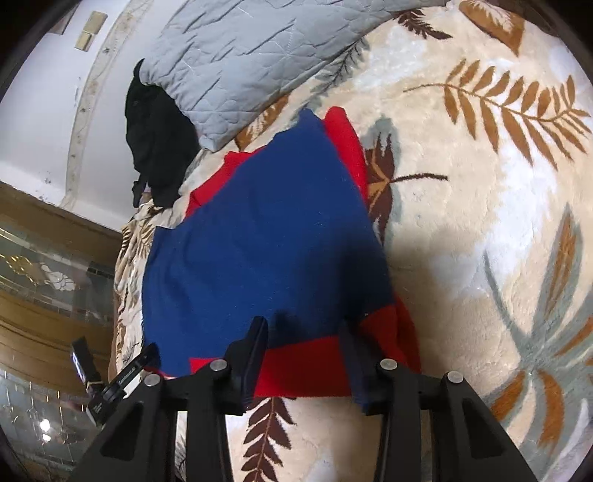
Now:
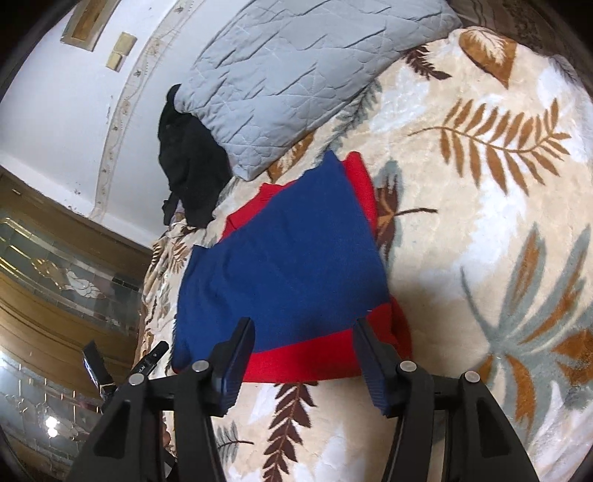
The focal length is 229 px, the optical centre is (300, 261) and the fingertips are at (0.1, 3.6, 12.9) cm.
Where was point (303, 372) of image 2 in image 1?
[284, 383]
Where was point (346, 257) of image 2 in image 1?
[331, 236]
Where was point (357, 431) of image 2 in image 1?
[348, 456]
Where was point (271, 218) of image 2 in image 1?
[239, 191]
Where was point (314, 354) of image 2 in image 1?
[298, 362]
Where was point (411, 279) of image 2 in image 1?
[417, 266]
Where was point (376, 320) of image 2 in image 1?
[378, 327]
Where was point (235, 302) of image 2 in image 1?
[196, 294]
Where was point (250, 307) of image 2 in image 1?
[212, 300]
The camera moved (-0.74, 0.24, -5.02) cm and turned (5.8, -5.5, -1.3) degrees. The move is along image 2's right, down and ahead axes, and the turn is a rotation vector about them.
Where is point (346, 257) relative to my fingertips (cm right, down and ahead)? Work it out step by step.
In image 1: (331, 236)
Lens distortion: small
With the camera's turn undone = (331, 236) rotated by (-5.8, 5.5, 1.3) degrees = (354, 260)
Disparity in x = 354 − 346 = 8 px, too small to triangulate
Estimated depth ≈ 18.5 cm
Right of the camera = (x − centre x) × depth ÷ focal length = (346 − 300) × 18.5 ÷ 229 = 3.7 cm
Down from the camera = (y − centre y) × depth ÷ focal length = (257 − 261) × 18.5 ÷ 229 = -0.3 cm
Offset = (right, down, depth) − fingertips = (3.7, -0.3, 18.5) − (0.1, 3.6, 12.9) = (3.6, -3.9, 5.6) cm
Between the fingers? no
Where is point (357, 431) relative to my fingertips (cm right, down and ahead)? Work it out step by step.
In image 1: (348, 456)
Lens distortion: too large to triangulate
Estimated depth ≈ 13.3 cm
Right of the camera ≈ 4.3 cm
Down from the camera ≈ 12.7 cm
Offset = (right, down, depth) − fingertips = (4.3, 12.7, 13.3) − (0.1, 3.6, 12.9) = (4.2, 9.1, 0.4) cm
Between the fingers? no
